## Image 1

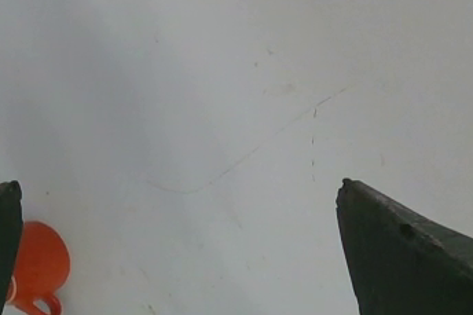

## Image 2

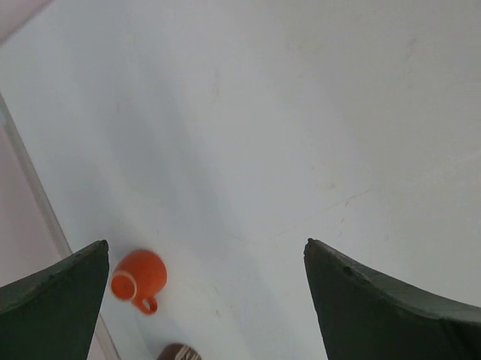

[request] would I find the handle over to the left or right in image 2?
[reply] left
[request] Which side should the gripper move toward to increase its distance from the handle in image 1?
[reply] right
